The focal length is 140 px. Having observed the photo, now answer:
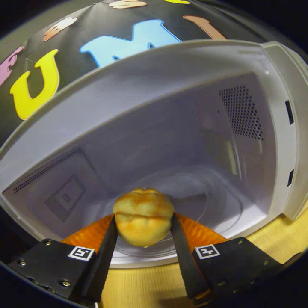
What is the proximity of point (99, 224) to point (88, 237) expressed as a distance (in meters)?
0.025

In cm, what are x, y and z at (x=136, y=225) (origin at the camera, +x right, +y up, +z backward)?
(-1.5, -7.5, -11.3)

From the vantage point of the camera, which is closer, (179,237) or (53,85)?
(179,237)

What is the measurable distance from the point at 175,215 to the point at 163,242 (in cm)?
7.9

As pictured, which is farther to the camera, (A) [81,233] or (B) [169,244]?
(B) [169,244]

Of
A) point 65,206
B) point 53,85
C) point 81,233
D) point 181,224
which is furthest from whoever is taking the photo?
point 53,85

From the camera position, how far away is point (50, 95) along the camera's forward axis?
0.351 metres

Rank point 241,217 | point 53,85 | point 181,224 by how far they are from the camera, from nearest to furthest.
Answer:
point 181,224 < point 241,217 < point 53,85

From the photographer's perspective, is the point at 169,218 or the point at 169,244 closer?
the point at 169,218

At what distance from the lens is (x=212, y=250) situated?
60mm

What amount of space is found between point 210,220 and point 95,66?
0.532 metres

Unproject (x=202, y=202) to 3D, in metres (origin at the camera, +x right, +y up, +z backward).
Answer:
(0.080, -0.088, -0.206)

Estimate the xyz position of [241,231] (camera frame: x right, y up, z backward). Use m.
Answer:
(0.115, -0.110, -0.127)

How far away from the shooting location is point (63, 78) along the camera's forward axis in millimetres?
338

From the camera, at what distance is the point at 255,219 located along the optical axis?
0.127m

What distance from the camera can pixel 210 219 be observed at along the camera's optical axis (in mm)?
169

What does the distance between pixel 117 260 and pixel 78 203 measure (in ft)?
0.462

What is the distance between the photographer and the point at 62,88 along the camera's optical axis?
349mm

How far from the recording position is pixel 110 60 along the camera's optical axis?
13.03 inches

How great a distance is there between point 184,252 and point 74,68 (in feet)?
1.859

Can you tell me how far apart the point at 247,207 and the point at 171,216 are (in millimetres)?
117

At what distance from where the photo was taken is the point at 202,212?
0.187 m

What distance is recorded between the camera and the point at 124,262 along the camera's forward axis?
0.147 m
